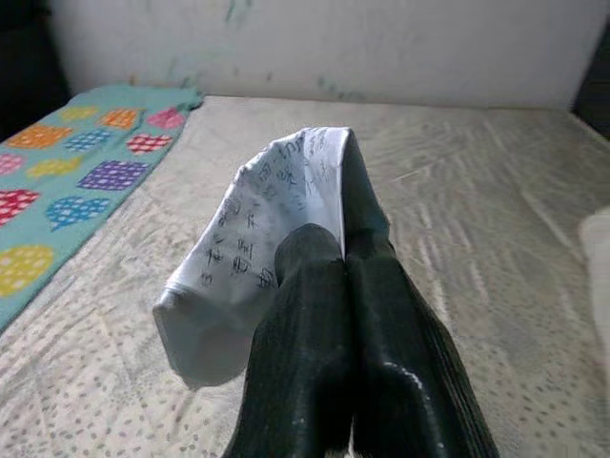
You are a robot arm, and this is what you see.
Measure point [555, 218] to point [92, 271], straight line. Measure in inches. Approximately 35.5 inches
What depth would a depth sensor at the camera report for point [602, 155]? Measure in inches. Approximately 40.2 inches
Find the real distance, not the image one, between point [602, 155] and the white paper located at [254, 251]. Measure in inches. Approximately 48.6 inches
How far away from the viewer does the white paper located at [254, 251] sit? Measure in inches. Approximately 4.0 inches
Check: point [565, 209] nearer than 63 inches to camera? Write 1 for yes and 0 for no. 1
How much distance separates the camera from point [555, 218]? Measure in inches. Approximately 31.7 inches
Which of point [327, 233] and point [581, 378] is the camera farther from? Point [581, 378]
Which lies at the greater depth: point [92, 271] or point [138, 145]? Point [138, 145]
